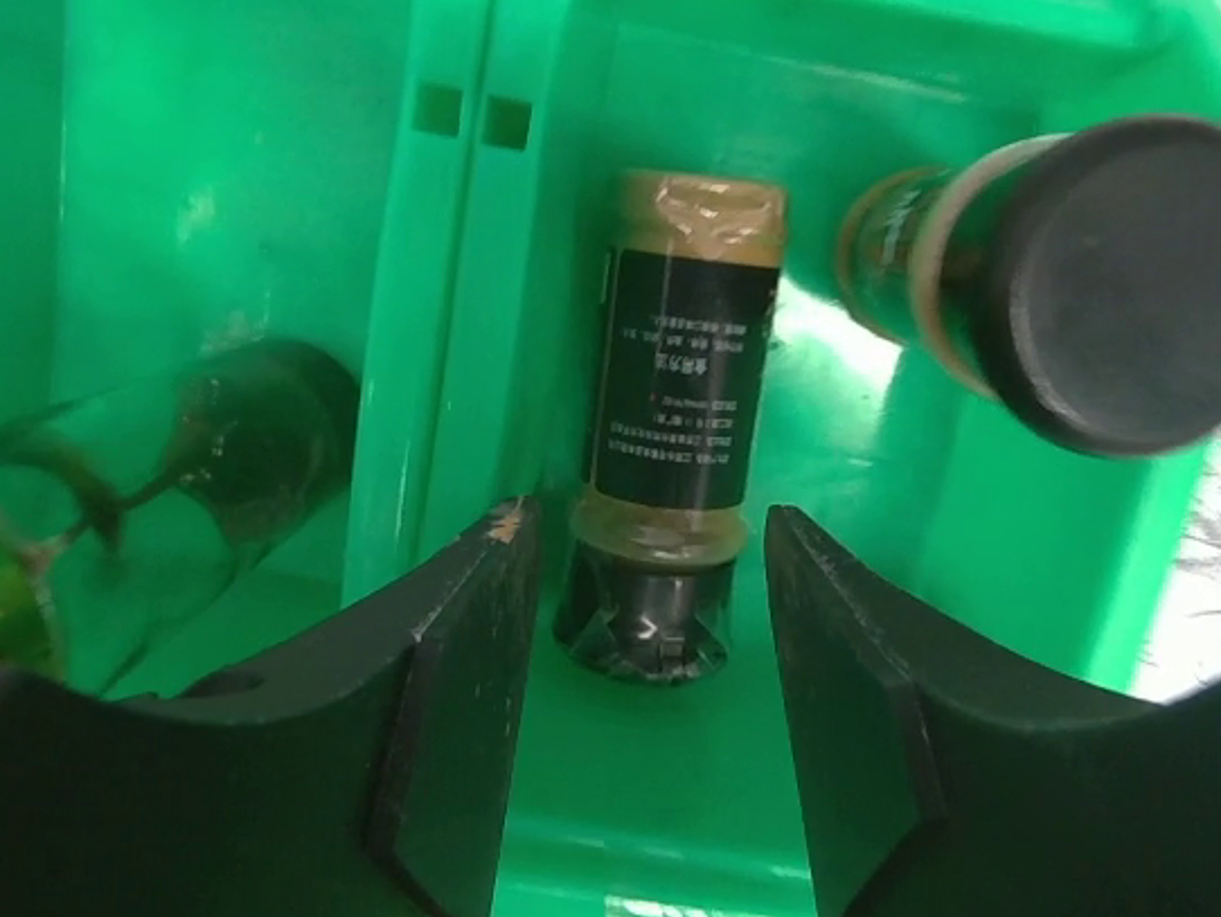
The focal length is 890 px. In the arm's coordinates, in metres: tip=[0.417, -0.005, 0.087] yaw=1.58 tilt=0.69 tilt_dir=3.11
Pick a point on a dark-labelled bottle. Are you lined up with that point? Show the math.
Dark-labelled bottle: pixel (676, 399)
Where the gripper would land, going straight down: (646, 484)
Offset right in the picture: about 0.006 m
Offset up in the picture: about 0.017 m
Picture right, in the arm's axes = (cos(yaw), sin(yaw)) = (cos(1.58), sin(1.58)) = (-0.009, 1.000)
Picture up, in the arm's axes = (-sin(yaw), cos(yaw)) = (-1.000, -0.009)
Move = offset right * picture right + offset up * picture up = 0.006 * (-0.009, 1.000) + 0.017 * (-1.000, -0.009) = (-0.017, 0.006) m
Goal = tip + move = (0.417, -0.005) + (-0.017, 0.006) = (0.400, 0.001) m
Length of the move = sqrt((-0.017)^2 + 0.006^2) = 0.018 m
Lined up (within 0.02 m)? 0.018 < 0.02, so yes
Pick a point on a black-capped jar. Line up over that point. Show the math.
Black-capped jar: pixel (1127, 276)
Where the gripper would land, going straight down: (646, 484)
Offset right in the picture: about 0.053 m
Offset up in the picture: about 0.044 m
Picture right, in the arm's axes = (cos(yaw), sin(yaw)) = (cos(1.58), sin(1.58)) = (-0.009, 1.000)
Picture up, in the arm's axes = (-sin(yaw), cos(yaw)) = (-1.000, -0.009)
Move = offset right * picture right + offset up * picture up = 0.053 * (-0.009, 1.000) + 0.044 * (-1.000, -0.009) = (-0.044, 0.053) m
Goal = tip + move = (0.417, -0.005) + (-0.044, 0.053) = (0.373, 0.048) m
Length of the move = sqrt((-0.044)^2 + 0.053^2) = 0.069 m
Lined up before moving (within 0.02 m)? 0.069 >= 0.02, so no
